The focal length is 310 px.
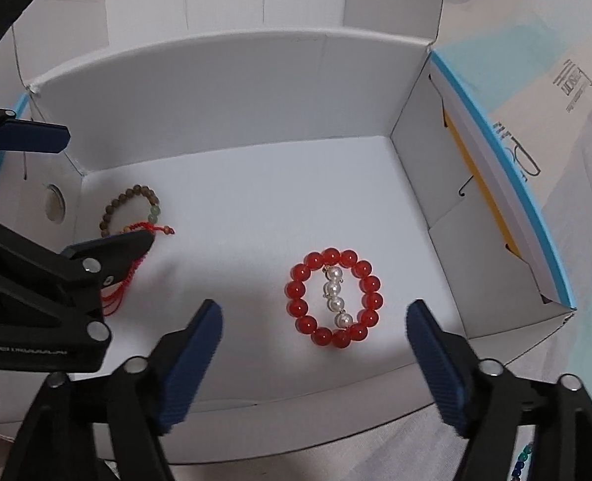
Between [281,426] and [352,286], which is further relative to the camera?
[352,286]

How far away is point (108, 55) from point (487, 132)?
271mm

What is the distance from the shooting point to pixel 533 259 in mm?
147

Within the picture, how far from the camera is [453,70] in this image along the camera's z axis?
0.19m

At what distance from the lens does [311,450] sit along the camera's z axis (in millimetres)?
187

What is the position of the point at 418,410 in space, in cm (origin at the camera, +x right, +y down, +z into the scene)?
(4.6, 6.7, 9.9)

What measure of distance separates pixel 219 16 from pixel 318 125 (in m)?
0.24

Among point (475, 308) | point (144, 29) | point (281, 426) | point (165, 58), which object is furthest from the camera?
point (144, 29)

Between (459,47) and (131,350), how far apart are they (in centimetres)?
66.7

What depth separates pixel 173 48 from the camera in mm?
170

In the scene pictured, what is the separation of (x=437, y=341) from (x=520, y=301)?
0.13 meters

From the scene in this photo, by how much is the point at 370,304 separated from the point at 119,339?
198 millimetres

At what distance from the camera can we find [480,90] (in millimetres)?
386

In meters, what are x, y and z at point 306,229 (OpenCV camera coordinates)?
(0.009, -0.009, 0.253)

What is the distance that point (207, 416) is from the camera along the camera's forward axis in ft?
0.55

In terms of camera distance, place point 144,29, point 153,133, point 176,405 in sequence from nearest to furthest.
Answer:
point 176,405 → point 153,133 → point 144,29

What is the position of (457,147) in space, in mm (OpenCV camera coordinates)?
(122, -71, 202)

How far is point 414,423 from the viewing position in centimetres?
19.9

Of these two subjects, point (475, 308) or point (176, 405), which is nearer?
point (176, 405)

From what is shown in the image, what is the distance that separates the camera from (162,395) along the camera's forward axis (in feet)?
0.22

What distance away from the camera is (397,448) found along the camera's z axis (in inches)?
7.51

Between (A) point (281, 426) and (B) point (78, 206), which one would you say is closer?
(A) point (281, 426)

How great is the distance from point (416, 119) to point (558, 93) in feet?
1.88
